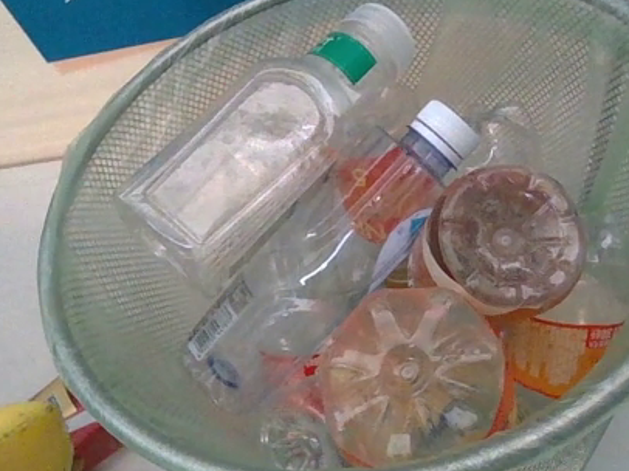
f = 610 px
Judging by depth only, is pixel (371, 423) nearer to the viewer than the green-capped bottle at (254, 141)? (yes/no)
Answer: Yes.
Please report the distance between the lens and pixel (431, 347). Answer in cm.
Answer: 19.3cm.
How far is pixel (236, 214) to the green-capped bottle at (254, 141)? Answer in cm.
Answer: 3.4cm.
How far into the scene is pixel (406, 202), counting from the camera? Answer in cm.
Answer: 28.5cm.
